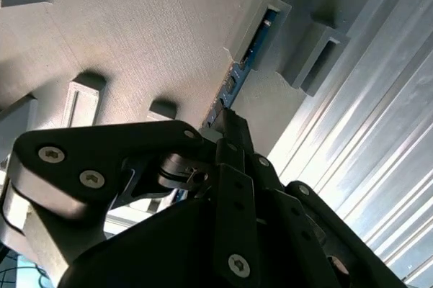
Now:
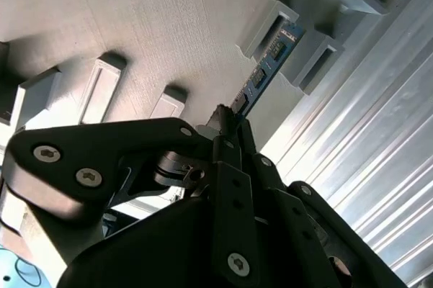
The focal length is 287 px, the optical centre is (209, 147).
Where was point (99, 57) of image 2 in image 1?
[74, 78]
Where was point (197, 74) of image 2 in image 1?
[184, 84]
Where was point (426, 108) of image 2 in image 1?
out of view
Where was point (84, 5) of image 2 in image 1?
[49, 23]
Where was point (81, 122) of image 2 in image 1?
hidden
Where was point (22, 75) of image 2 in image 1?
out of view
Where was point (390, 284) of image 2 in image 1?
on the gripper
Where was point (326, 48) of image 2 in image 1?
[327, 41]
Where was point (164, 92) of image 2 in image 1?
[150, 109]
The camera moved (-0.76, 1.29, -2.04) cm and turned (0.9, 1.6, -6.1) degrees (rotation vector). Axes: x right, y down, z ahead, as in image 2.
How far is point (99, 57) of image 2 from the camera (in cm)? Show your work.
In image 1: (74, 78)
Lens distortion: small
With the camera's turn undone = (74, 78) rotated by (-0.9, -1.6, 6.1) degrees = (73, 67)
Disparity in x = 73 - 99 = -26 px
Pixels from centre = 73 - 209 = -136 px
Depth = (focal length × move right - pixels from centre × move ahead) / disparity = (287 × (-0.76) - (-136) × (-2.04)) / (-26) = (-218.12 - 277.44) / (-26) = -495.56 / (-26) = 19.1 cm
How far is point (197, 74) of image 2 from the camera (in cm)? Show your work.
In image 1: (184, 84)
Lens distortion: small
With the camera's turn undone = (184, 84) rotated by (-0.9, -1.6, 6.1) degrees = (183, 86)
Disparity in x = 183 - 197 = -14 px
Pixels from centre = 183 - 209 = -26 px
Depth = (focal length × move right - pixels from centre × move ahead) / disparity = (287 × (-0.76) - (-26) × (-2.04)) / (-14) = (-218.12 - 53.04) / (-14) = -271.16 / (-14) = 19.4 cm
